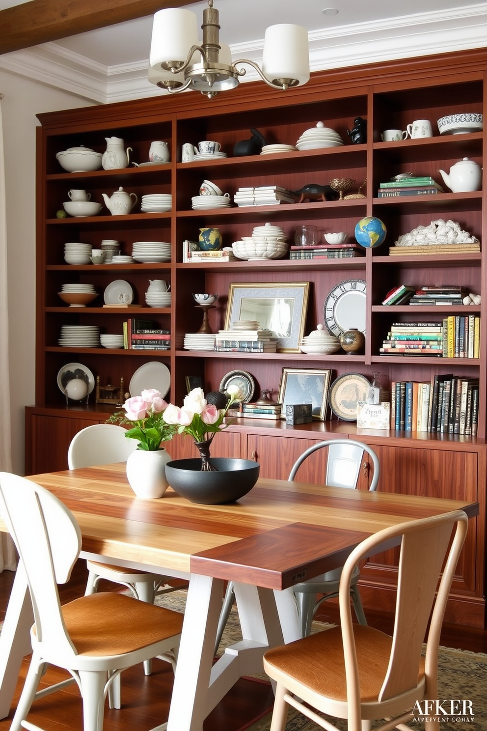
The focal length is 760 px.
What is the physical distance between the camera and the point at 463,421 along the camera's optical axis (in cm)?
359

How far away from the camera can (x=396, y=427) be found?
379cm

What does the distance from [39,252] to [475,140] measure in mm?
2654

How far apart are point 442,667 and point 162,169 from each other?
9.69 feet

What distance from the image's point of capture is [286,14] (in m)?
3.80

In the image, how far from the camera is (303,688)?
5.62 feet

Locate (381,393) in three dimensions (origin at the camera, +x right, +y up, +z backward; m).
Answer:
(0.70, -0.14, -3.83)

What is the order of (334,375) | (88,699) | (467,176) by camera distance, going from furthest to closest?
1. (334,375)
2. (467,176)
3. (88,699)

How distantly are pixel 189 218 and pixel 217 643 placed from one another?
2454mm

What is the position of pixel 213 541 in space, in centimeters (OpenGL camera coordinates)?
(-7, -43, -188)

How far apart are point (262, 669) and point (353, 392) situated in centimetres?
191

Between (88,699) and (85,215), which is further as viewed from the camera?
(85,215)

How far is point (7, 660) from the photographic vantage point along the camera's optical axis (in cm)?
241

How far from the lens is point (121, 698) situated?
2.65 m

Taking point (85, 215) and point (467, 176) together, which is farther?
point (85, 215)

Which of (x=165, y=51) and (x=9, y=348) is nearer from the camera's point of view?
(x=165, y=51)

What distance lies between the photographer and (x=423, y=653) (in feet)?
9.93

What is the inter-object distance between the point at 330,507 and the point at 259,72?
1.33 m

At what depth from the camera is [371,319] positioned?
12.3 feet

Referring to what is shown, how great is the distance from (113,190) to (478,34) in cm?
240

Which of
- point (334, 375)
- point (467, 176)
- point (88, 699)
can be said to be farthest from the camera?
point (334, 375)

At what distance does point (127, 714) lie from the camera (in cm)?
255

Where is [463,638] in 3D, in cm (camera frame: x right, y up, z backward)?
(93, -116, -321)
